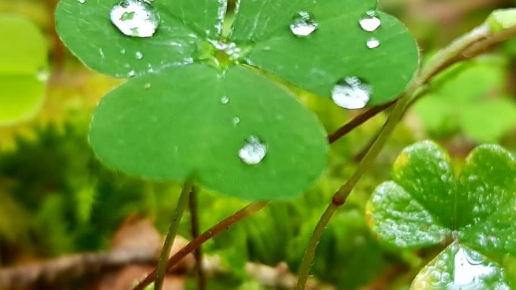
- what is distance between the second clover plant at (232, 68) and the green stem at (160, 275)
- approximately 2.5 centimeters
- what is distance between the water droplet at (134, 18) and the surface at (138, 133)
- approximately 1.6 centimeters
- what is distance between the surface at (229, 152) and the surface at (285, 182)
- approximately 0.7 centimeters
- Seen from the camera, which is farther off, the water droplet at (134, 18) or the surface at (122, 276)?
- the surface at (122, 276)
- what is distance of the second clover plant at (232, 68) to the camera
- approximately 10.2 centimeters
